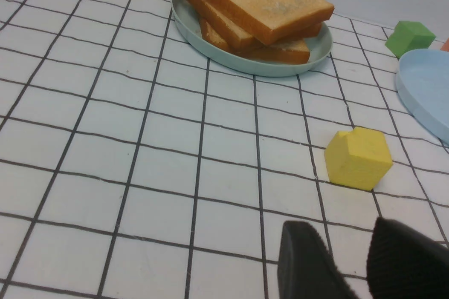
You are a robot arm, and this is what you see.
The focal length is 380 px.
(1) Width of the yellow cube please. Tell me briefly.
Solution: Edge to edge, the yellow cube spans 5.3 cm.
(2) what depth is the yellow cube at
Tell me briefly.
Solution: Measured from the camera, the yellow cube is 28.8 cm away.
